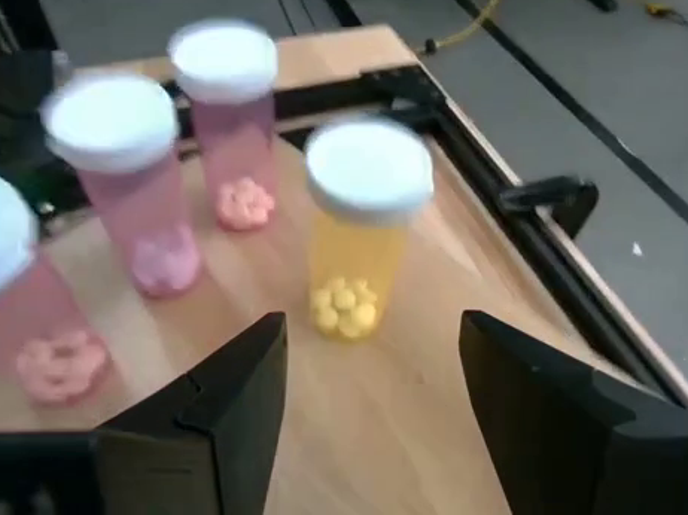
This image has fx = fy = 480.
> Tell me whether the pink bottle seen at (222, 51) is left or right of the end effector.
left
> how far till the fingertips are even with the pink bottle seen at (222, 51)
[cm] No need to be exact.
approximately 3 cm
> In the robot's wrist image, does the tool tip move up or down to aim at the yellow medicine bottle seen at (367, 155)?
up
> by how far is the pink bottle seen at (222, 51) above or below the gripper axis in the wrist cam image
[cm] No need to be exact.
6 cm up
